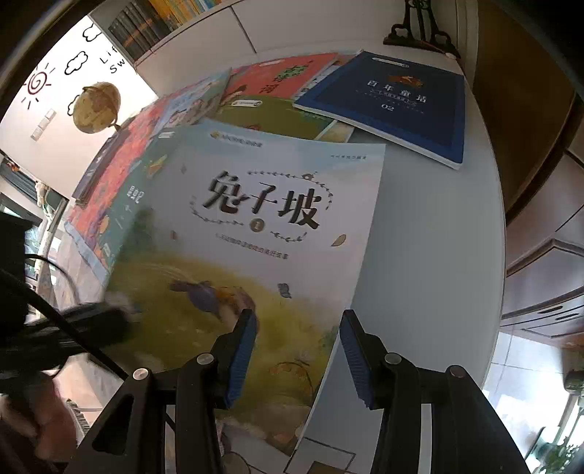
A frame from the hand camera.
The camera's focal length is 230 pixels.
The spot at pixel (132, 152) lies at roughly 0.336 metres from the camera.
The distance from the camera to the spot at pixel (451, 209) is 0.133 metres.
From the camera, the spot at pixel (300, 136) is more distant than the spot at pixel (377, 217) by 0.028 metres.
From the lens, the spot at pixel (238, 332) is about 0.092 metres away.
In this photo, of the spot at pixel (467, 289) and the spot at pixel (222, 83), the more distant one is the spot at pixel (222, 83).
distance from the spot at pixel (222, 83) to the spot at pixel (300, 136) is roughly 0.267 metres
